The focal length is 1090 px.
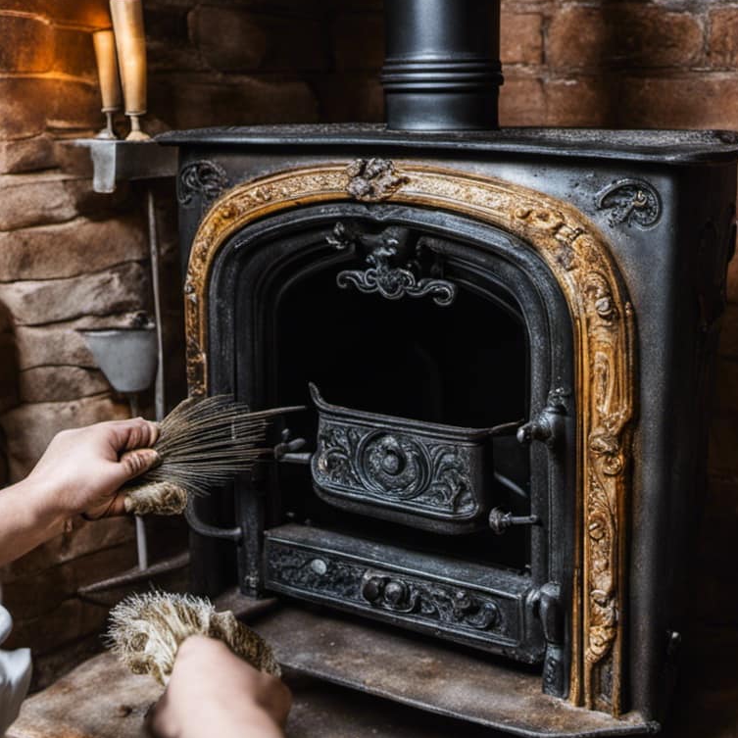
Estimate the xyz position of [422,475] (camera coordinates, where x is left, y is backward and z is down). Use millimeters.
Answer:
(-74, -1480, 146)

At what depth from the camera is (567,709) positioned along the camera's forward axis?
56.3 inches

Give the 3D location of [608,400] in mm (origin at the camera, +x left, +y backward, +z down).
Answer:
(-291, -1318, 38)

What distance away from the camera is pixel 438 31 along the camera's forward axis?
1532 mm

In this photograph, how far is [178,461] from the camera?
1496 millimetres

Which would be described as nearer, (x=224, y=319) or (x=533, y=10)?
(x=224, y=319)

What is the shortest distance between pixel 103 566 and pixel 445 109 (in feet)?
3.39

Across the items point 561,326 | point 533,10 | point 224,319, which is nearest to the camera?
point 561,326

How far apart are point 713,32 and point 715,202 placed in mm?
561

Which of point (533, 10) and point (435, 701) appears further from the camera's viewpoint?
point (533, 10)

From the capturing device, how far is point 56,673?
192 cm

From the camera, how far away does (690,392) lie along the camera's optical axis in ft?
4.53

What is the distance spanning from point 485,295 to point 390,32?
0.43 metres

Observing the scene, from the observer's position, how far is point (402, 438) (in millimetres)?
1491

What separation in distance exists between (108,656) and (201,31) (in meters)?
1.13

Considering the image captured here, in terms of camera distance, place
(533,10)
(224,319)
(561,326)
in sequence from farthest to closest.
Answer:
(533,10) → (224,319) → (561,326)

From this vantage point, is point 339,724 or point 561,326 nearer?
point 561,326

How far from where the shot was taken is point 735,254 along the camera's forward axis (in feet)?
6.13

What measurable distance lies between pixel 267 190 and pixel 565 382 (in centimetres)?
50

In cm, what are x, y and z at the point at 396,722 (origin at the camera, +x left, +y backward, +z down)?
(-4, -169, 55)

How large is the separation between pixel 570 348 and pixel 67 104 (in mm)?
965

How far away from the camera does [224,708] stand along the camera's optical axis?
89 centimetres

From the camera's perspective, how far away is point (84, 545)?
1.93 m
